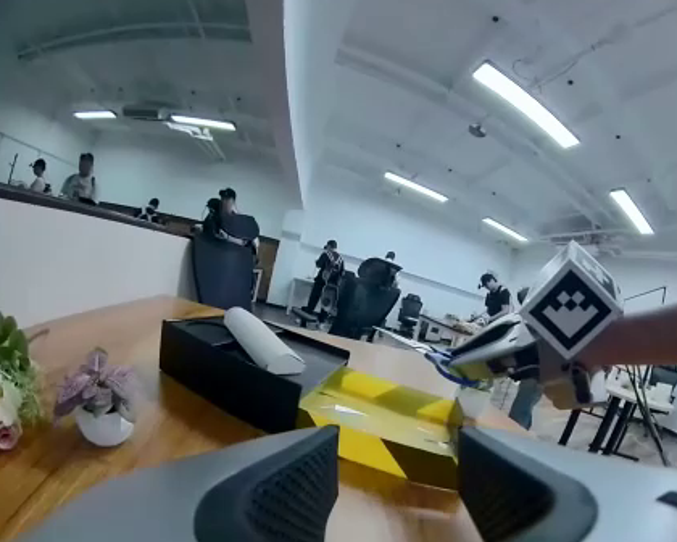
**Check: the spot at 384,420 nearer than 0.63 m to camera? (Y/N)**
Y.

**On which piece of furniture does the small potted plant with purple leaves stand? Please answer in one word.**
Table

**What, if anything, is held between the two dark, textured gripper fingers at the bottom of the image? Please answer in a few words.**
Nothing; the fingers are apart.

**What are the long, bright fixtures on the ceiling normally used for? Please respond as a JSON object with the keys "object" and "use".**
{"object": "ceiling lights", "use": "illuminating the room"}

